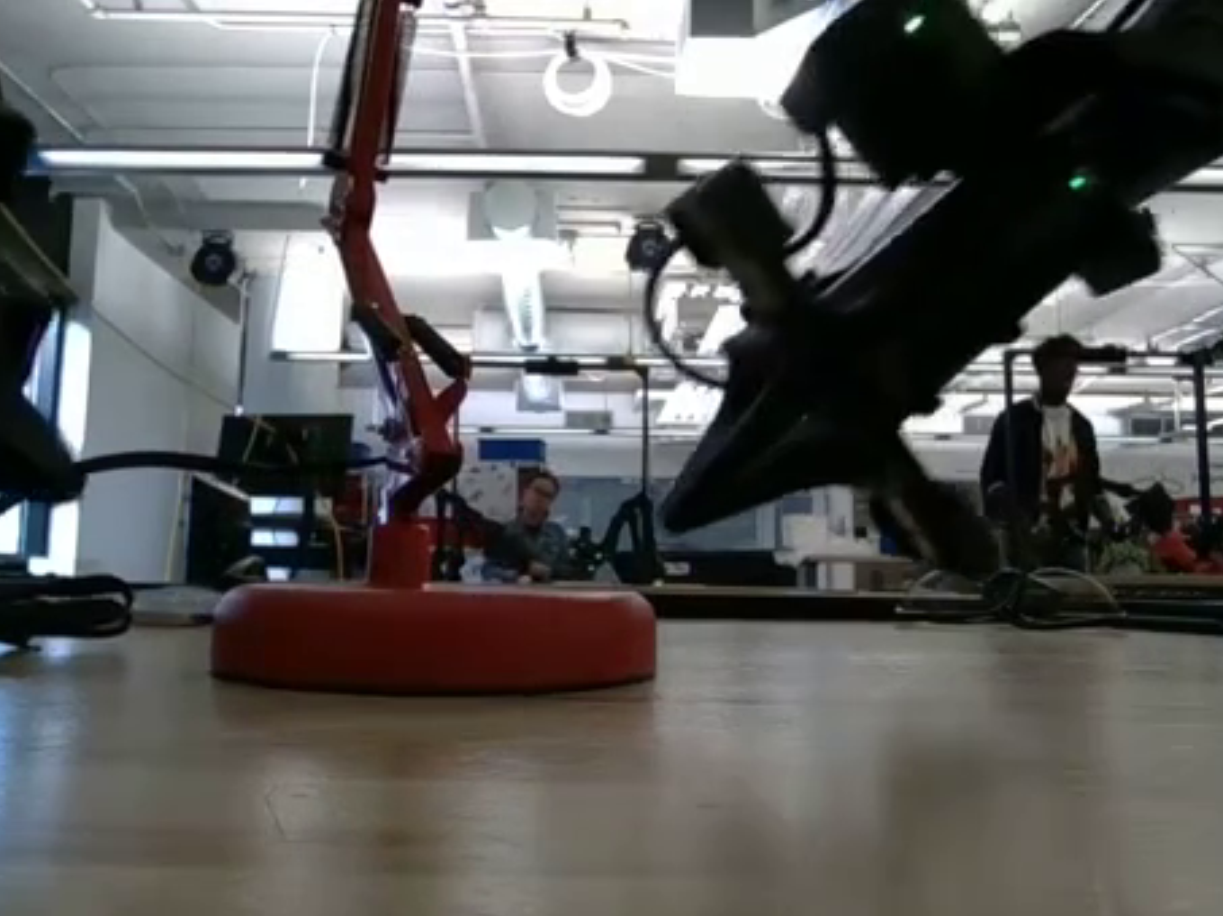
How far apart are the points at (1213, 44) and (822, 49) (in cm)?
13.5
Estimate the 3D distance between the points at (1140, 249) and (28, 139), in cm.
39.2
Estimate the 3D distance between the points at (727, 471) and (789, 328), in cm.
5.5
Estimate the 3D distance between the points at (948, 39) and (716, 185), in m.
0.117
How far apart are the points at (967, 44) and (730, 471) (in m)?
0.182
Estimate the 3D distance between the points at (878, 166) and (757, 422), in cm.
12.1
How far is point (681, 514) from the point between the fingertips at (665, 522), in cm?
0.9
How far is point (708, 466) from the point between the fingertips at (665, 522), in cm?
2.9
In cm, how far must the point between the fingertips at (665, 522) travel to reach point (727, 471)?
3.2
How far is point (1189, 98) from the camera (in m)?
0.316
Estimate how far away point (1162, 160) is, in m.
0.330
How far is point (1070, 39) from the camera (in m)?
0.316
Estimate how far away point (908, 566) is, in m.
0.371
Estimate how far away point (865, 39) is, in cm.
32.5
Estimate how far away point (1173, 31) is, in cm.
31.9
